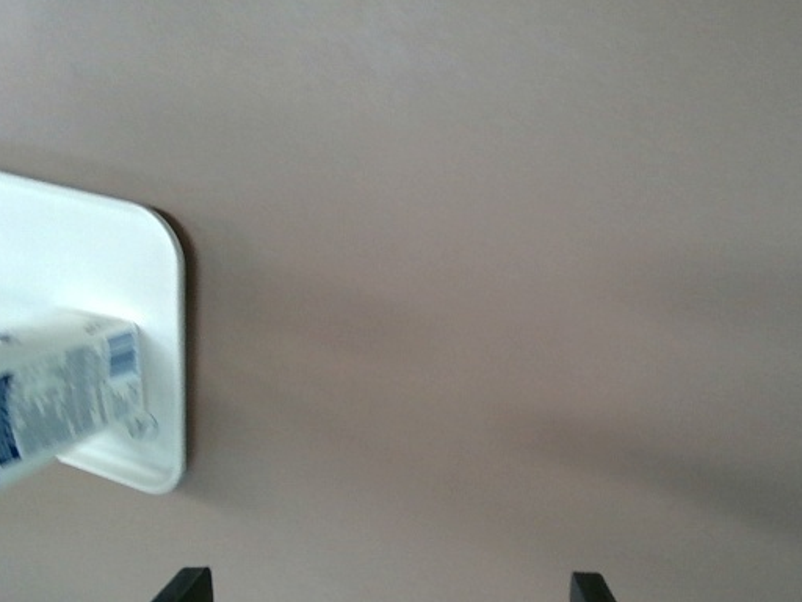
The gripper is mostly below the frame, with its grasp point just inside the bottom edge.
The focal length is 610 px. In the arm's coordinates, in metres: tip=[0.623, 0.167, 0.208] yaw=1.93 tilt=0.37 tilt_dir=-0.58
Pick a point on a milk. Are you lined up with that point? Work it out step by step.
Milk: at (27, 414)
Going straight down, the gripper lands at: (522, 357)
Error right in the picture ≈ -0.286 m
Error up in the picture ≈ -0.036 m
Picture right, in the arm's axes = (cos(yaw), sin(yaw)) = (cos(1.93), sin(1.93)) = (-0.352, 0.936)
Picture up, in the arm's axes = (-sin(yaw), cos(yaw)) = (-0.936, -0.352)
Move = error right × picture right + error up × picture up = -0.286 × (-0.352, 0.936) + (-0.036) × (-0.936, -0.352) = (0.134, -0.255) m
Target = tip + move = (0.623, 0.167) + (0.134, -0.255) = (0.757, -0.088) m
Length of the move = √(0.134² + (-0.255)²) = 0.288 m
Lined up (within 0.02 m)? 0.288 ≥ 0.02, so no
